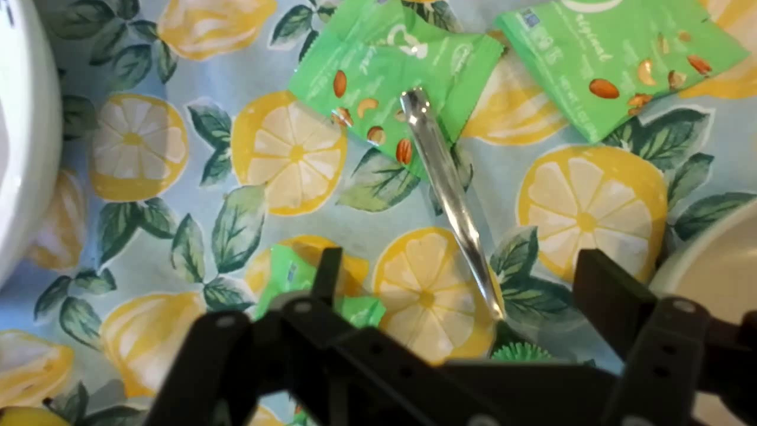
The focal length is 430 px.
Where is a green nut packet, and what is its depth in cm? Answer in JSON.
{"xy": [293, 273], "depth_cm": 24.2}
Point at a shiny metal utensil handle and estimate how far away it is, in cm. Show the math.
Pixel: (432, 148)
Edge pixels: (409, 90), (500, 319)
Size in the image = √((500 - 409)² + (319 - 90)²) = 246 px
Actual size ≈ 13.7 cm
Depth = focal length × actual size / size in the image = 430 × 13.7 / 246 = 23.9 cm
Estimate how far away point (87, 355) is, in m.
0.28
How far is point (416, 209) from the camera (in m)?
0.26
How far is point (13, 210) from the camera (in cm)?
22.4
